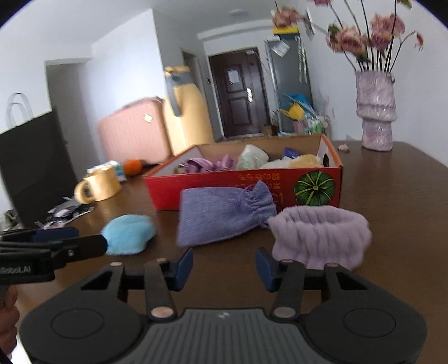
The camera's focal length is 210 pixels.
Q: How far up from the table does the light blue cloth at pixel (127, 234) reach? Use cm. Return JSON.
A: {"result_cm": 3.8}
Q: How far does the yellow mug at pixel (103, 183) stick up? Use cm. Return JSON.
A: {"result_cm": 7.3}
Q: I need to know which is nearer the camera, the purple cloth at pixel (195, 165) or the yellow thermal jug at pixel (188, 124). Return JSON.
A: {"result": "purple cloth"}
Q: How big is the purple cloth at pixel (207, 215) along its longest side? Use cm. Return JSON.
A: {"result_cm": 13.1}
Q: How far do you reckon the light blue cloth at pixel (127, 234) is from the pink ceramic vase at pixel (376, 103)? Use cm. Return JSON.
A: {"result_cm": 66.2}
